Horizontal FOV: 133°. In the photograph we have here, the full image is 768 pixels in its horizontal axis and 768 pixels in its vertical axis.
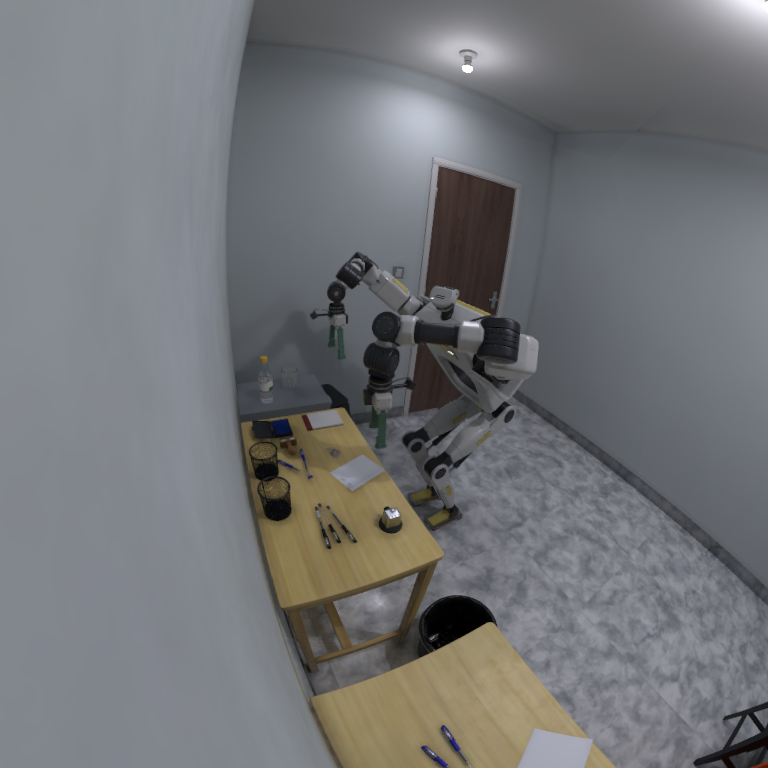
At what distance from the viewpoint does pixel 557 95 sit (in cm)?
141.8

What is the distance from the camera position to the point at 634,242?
181.6cm

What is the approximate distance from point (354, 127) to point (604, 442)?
9.782 ft

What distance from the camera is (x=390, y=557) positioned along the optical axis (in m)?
0.776

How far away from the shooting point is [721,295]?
1283mm

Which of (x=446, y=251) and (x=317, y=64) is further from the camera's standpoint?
(x=446, y=251)

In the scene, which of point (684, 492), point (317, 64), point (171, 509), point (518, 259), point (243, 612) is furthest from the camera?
point (518, 259)

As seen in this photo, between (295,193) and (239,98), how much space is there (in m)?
0.711

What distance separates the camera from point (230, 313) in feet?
6.004

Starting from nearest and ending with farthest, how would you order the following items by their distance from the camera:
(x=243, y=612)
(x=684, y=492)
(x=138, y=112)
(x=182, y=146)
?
1. (x=138, y=112)
2. (x=182, y=146)
3. (x=243, y=612)
4. (x=684, y=492)

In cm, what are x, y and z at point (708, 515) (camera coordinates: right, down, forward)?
(233.1, 94.5, 141.7)

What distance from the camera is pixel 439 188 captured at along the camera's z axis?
2.014 meters

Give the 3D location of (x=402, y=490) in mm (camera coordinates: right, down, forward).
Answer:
(117, 671, 2012)

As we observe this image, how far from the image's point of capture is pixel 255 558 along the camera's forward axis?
1.660 ft

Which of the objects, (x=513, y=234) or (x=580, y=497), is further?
(x=513, y=234)

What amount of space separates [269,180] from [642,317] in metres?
2.673

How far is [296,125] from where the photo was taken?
1.458 meters

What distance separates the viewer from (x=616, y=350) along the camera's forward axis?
7.051 ft

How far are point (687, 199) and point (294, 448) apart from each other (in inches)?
110.68

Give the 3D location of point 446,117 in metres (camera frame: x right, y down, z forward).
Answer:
(0.436, -1.860, 1.758)

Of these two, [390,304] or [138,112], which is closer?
[138,112]

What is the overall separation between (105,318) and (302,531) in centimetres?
87.9

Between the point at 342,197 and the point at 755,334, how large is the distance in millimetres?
2783
